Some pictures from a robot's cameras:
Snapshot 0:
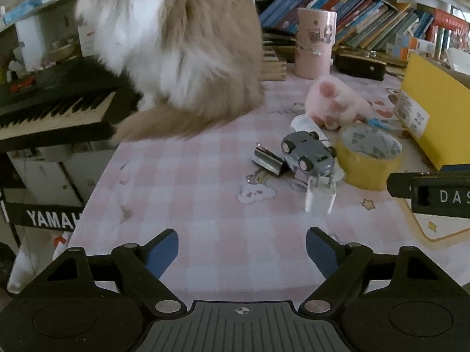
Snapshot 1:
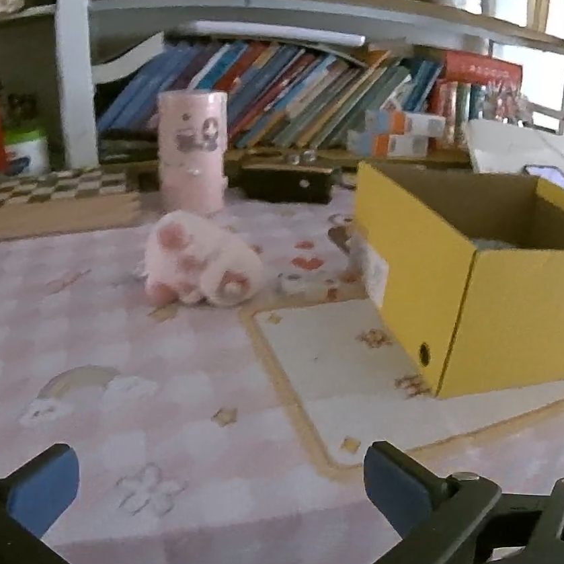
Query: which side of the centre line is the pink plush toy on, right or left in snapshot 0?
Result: right
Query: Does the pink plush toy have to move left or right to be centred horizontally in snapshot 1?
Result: right
